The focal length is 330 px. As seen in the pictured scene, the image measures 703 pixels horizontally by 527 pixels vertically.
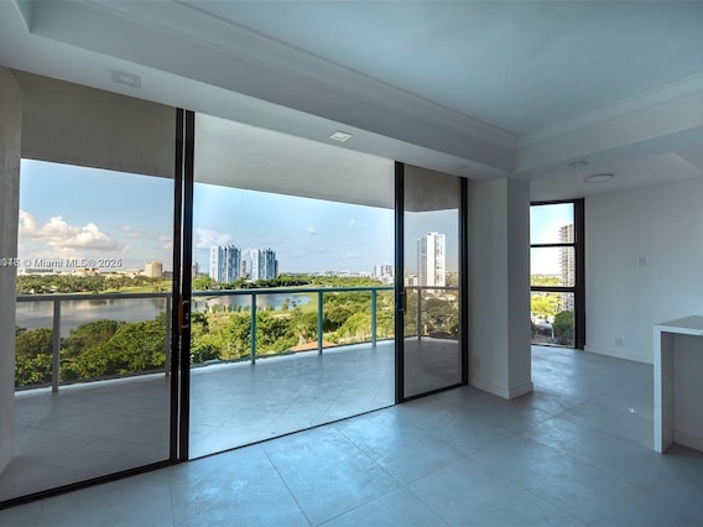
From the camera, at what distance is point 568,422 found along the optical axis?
2.71 metres

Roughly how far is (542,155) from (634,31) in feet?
4.44

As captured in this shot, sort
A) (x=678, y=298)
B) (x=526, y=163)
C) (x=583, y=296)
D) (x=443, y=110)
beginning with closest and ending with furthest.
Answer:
(x=443, y=110) → (x=526, y=163) → (x=678, y=298) → (x=583, y=296)

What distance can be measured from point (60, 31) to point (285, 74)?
1.04 meters

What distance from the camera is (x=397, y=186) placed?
3.20 metres

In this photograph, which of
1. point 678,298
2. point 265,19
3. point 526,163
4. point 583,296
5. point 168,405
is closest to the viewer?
point 265,19

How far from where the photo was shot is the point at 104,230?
199cm

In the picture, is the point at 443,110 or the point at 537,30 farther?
the point at 443,110

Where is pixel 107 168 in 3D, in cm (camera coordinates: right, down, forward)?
(-144, -56, 199)

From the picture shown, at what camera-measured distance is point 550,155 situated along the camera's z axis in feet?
9.85

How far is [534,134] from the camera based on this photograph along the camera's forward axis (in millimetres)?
3057

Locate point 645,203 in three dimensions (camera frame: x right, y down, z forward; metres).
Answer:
(4.24, -0.87, 4.67)

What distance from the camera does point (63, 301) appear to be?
190 cm

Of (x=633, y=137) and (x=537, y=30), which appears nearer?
(x=537, y=30)

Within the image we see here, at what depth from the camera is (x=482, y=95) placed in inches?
96.3

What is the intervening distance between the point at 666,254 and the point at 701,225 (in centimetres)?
49

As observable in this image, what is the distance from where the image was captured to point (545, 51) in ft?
6.32

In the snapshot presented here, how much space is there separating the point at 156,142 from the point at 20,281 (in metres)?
1.07

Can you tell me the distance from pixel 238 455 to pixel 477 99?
3.11 metres

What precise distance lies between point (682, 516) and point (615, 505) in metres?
0.29

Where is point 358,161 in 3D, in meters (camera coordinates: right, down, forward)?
(0.08, -1.12, 3.64)

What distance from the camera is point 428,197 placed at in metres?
3.39

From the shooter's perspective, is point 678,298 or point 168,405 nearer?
point 168,405
